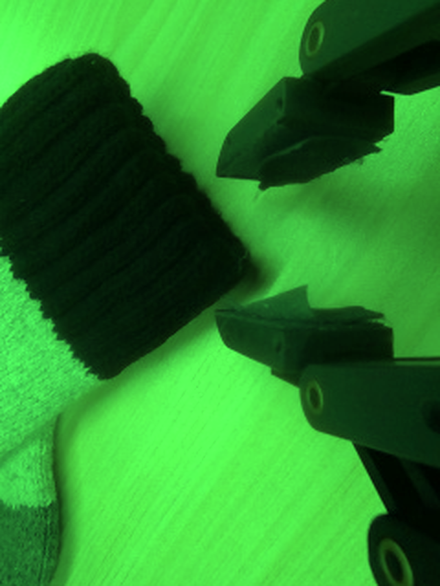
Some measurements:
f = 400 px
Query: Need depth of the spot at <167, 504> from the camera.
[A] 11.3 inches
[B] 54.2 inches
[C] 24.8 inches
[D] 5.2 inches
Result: [D] 5.2 inches
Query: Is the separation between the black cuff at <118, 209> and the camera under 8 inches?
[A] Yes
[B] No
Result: [A] Yes
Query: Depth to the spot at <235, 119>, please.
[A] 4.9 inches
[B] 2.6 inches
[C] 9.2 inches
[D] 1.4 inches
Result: [A] 4.9 inches
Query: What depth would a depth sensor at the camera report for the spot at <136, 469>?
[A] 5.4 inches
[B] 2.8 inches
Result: [A] 5.4 inches
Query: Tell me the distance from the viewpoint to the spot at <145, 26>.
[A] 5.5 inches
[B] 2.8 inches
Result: [A] 5.5 inches
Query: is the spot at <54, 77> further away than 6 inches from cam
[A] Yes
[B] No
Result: [B] No
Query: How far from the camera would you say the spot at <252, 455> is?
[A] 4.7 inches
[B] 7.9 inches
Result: [A] 4.7 inches
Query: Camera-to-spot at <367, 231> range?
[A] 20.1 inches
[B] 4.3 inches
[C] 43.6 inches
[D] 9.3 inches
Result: [B] 4.3 inches
